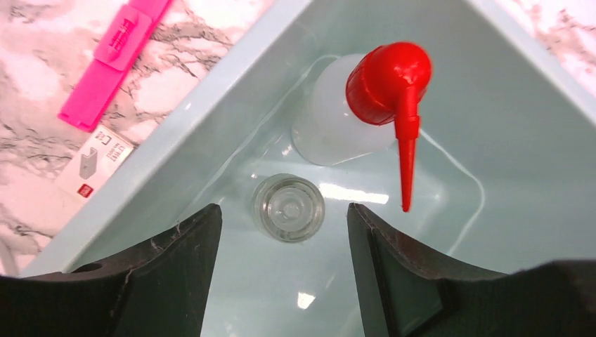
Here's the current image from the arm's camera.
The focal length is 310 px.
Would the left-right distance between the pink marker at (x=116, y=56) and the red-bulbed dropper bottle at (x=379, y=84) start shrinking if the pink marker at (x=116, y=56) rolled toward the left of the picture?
no

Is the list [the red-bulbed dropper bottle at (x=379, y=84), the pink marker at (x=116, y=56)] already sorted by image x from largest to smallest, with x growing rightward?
yes

